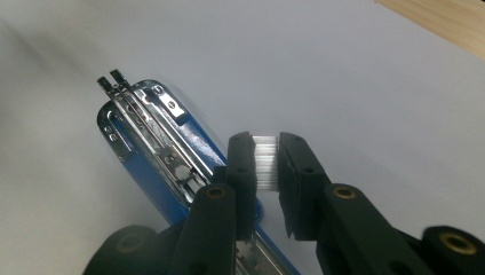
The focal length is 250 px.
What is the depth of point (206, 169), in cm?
14.5
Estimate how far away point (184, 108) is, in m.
0.181
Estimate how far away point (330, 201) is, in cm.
6.5
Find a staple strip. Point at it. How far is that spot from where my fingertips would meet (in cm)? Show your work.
Where the fingertips would meet: at (261, 151), depth ≈ 11.2 cm
Staple strip: at (264, 162), depth ≈ 9.7 cm
Ahead = object depth - fingertip depth = 9.7 - 11.2 = -1.5 cm
Right of the fingertips ≈ 0.0 cm
Down from the fingertips ≈ 0.3 cm
Straight-line distance = sqrt(ahead^2 + right^2 + down^2) = sqrt((-1.5)^2 + 0.0^2 + 0.3^2) = 1.5 cm
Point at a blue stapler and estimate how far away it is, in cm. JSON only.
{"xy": [154, 142], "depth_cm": 15.1}
